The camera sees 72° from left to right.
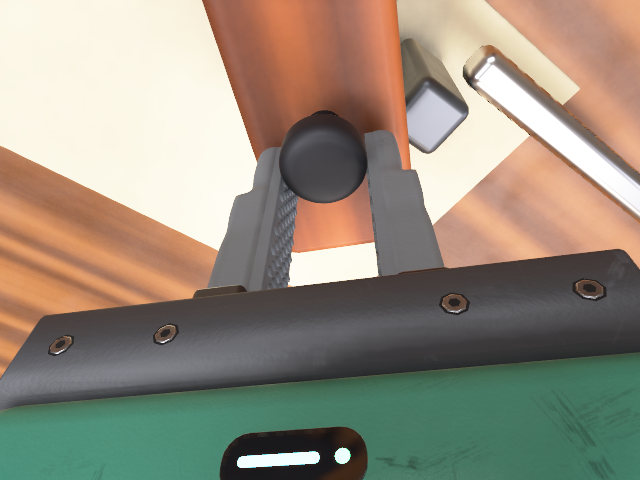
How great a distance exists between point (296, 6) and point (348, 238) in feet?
0.306

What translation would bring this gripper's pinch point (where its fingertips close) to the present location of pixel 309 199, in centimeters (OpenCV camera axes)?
(-0.7, 1.5, -1.9)

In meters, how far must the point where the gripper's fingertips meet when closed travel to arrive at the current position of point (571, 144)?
0.124

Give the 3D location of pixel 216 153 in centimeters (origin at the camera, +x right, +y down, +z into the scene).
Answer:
(-6.8, -5.7, 28.8)

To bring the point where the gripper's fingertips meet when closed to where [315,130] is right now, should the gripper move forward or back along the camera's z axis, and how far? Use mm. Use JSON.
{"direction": "back", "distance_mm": 34}

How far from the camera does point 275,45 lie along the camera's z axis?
0.462ft

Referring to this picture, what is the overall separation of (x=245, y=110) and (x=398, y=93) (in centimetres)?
5.4

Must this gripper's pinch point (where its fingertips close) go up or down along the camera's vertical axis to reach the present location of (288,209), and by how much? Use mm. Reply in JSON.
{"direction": "down", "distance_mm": 19}

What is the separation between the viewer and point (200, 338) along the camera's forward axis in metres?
0.076

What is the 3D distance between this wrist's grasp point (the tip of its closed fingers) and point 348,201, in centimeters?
2.2

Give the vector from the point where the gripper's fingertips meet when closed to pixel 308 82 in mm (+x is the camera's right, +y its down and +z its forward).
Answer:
(-7, -25, -14)

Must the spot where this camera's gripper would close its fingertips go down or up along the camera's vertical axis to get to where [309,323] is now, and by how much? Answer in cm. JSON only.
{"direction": "down", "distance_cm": 4.3}

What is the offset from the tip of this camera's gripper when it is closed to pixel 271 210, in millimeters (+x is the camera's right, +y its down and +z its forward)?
(-18, 20, -36)

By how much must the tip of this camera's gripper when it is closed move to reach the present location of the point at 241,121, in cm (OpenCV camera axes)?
(-5.3, -4.6, 11.1)

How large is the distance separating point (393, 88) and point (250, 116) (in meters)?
0.051

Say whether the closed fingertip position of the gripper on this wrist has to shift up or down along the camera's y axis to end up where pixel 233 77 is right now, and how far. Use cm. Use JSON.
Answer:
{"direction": "up", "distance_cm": 2.7}

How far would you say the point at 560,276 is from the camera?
7.2 cm

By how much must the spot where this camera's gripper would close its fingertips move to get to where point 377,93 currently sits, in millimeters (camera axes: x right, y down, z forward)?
(16, -22, -12)

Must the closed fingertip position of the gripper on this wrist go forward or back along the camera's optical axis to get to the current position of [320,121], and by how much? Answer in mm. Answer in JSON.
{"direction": "back", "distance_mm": 32}

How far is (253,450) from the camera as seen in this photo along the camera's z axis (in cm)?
5.7
